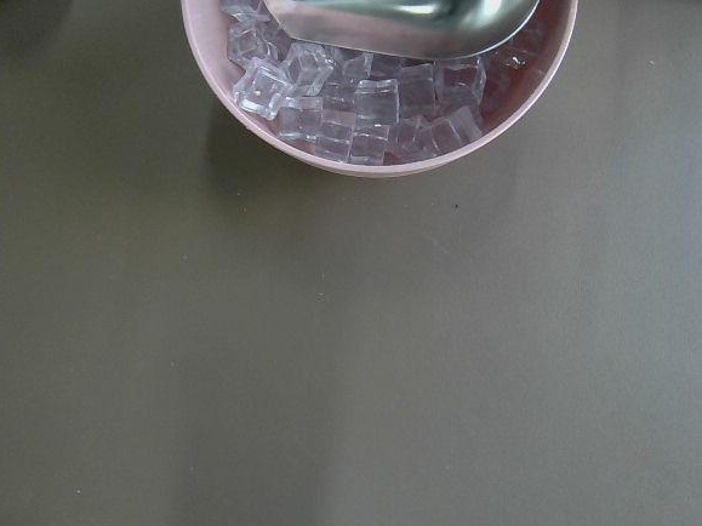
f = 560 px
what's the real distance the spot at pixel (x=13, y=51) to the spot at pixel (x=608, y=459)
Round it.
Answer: The distance separating the spot at pixel (x=13, y=51) and the spot at pixel (x=608, y=459) is roughly 47 centimetres.
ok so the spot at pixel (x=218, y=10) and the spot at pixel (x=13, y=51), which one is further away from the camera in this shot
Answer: Depth comparison of the spot at pixel (x=218, y=10) and the spot at pixel (x=13, y=51): the farther is the spot at pixel (x=13, y=51).
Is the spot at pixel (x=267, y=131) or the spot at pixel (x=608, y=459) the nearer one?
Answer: When the spot at pixel (x=267, y=131) and the spot at pixel (x=608, y=459) are compared by distance to the camera, the closer is the spot at pixel (x=267, y=131).
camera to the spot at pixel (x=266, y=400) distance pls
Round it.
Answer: The spot at pixel (x=266, y=400) has a depth from the camera of 35 centimetres.
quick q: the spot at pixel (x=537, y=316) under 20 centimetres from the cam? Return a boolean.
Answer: false
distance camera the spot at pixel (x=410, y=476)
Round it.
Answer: The spot at pixel (x=410, y=476) has a depth from the camera of 34 centimetres.
